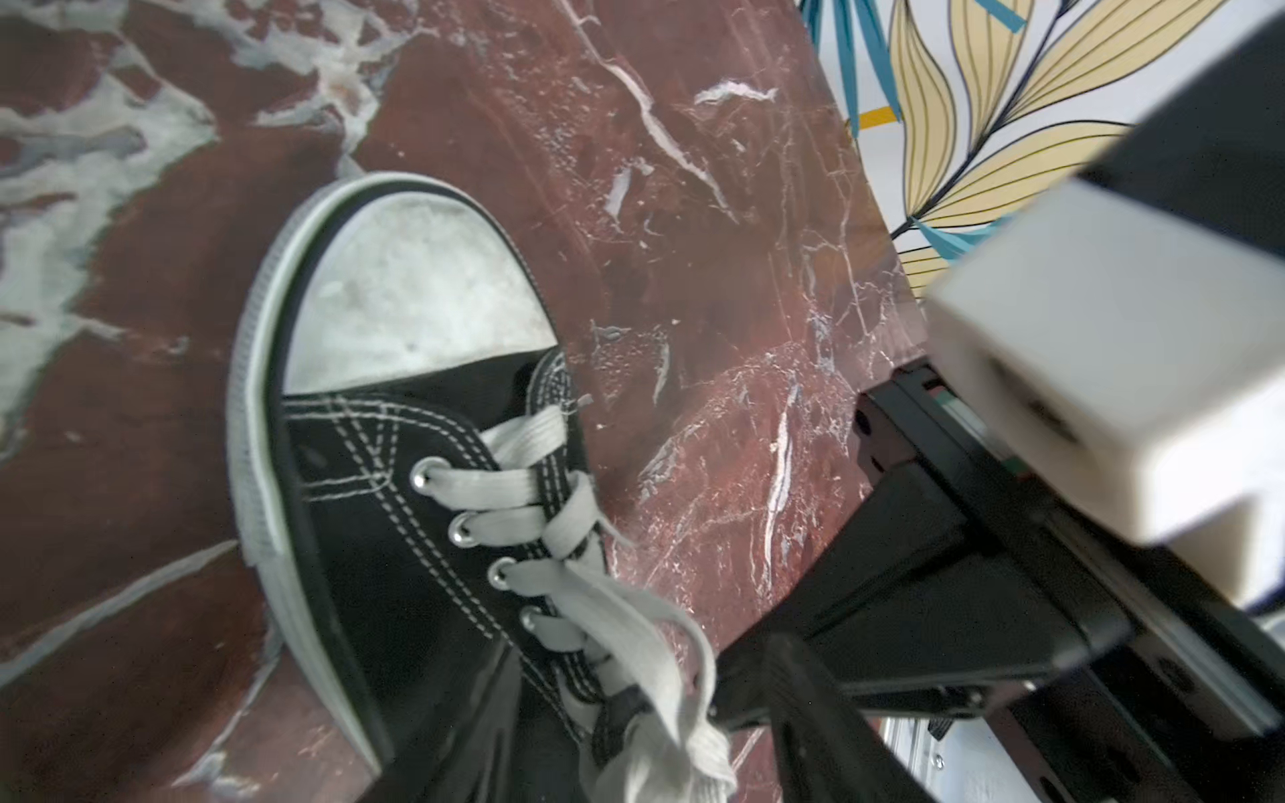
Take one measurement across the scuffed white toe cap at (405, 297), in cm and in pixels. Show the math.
Actual size ≈ 4.3 cm
Edges: (384, 196), (421, 374)
Size in the image = √((421 - 384)² + (374 - 196)²) = 182 px
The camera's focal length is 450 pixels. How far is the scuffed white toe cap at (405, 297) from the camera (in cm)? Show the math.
Distance = focal length × actual size / size in the image = 450 × 4.3 / 182 = 10.6 cm
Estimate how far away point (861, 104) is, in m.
0.501
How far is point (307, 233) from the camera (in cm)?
10.6
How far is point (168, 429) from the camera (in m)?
0.109
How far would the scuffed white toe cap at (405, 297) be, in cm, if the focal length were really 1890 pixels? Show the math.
Distance = focal length × actual size / size in the image = 1890 × 4.3 / 182 = 44.7 cm
